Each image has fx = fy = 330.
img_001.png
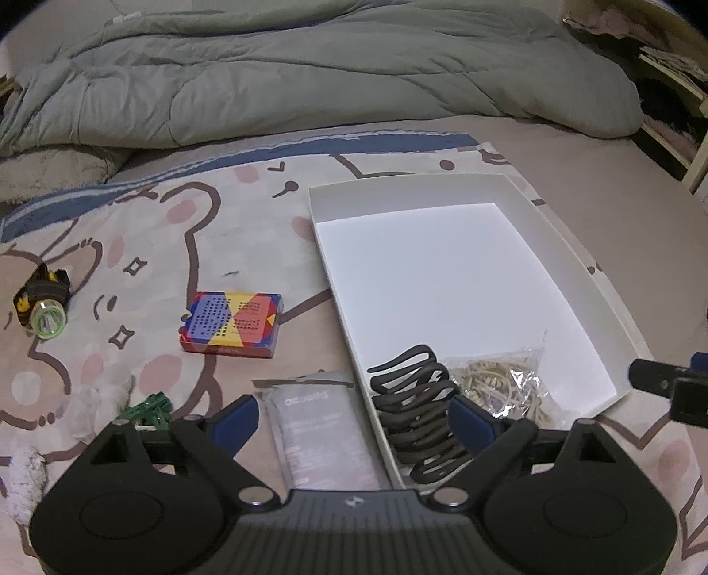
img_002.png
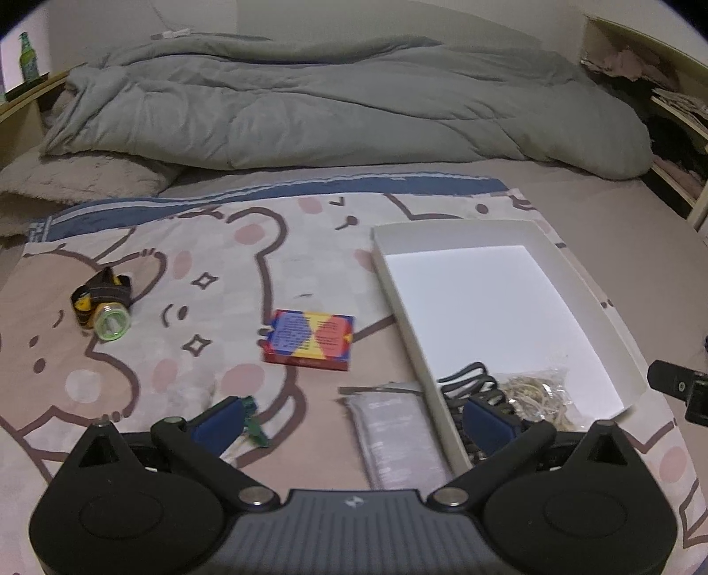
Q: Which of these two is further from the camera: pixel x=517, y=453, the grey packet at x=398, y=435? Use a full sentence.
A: Of pixel x=517, y=453 and the grey packet at x=398, y=435, the more remote from the camera is the grey packet at x=398, y=435.
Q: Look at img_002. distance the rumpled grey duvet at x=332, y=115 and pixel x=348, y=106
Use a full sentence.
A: Pixel x=348, y=106 lies at a distance from the rumpled grey duvet at x=332, y=115 of about 0.04 metres.
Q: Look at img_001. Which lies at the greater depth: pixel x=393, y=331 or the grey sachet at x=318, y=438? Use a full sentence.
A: As for pixel x=393, y=331 and the grey sachet at x=318, y=438, the farther away is pixel x=393, y=331.
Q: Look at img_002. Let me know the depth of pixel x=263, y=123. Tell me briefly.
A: The image puts pixel x=263, y=123 at a depth of 0.56 metres.
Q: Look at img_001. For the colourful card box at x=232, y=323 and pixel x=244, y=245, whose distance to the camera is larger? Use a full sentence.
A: Ranking the colourful card box at x=232, y=323 and pixel x=244, y=245 by depth, the farther comes out as pixel x=244, y=245.
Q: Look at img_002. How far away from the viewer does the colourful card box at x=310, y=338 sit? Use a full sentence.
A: The colourful card box at x=310, y=338 lies at roughly 0.34 metres from the camera.
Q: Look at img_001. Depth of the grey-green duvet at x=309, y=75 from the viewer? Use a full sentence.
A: From where the picture was taken, the grey-green duvet at x=309, y=75 is about 0.50 metres away.
